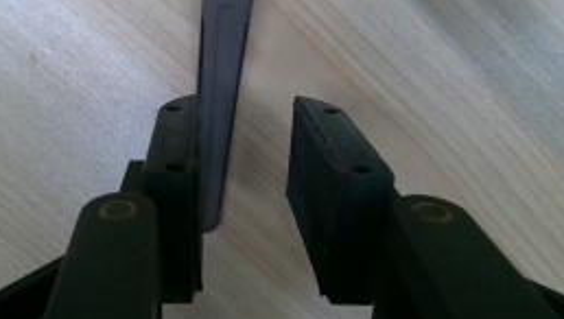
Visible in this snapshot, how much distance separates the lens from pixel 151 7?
0.112 metres

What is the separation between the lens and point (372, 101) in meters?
0.125

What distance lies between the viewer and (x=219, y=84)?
0.116 meters

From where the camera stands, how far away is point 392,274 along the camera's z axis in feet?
0.245

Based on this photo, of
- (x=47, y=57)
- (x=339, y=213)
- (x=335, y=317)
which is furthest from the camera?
(x=335, y=317)

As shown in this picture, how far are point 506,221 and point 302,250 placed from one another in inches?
2.12

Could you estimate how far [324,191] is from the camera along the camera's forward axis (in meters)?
0.082

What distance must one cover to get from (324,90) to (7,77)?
3.24 inches

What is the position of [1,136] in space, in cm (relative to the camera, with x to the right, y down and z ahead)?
(-7.5, -0.6, 11.8)

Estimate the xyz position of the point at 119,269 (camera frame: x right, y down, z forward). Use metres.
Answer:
(-0.020, 0.014, 0.058)

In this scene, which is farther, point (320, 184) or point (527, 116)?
point (527, 116)

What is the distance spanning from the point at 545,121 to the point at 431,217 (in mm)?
73

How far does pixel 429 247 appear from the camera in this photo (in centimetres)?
6.8

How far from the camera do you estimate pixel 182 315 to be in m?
0.138

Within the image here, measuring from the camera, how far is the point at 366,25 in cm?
11.9

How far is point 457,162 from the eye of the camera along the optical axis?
0.131m

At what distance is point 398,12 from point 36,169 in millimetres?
102

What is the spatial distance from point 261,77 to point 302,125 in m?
0.032

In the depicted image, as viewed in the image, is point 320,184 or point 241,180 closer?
point 320,184

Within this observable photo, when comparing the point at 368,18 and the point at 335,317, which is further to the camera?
the point at 335,317

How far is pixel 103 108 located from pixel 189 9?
0.111ft

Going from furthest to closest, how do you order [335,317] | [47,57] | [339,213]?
[335,317]
[47,57]
[339,213]

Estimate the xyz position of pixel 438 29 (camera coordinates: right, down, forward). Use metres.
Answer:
(0.038, -0.032, 0.121)
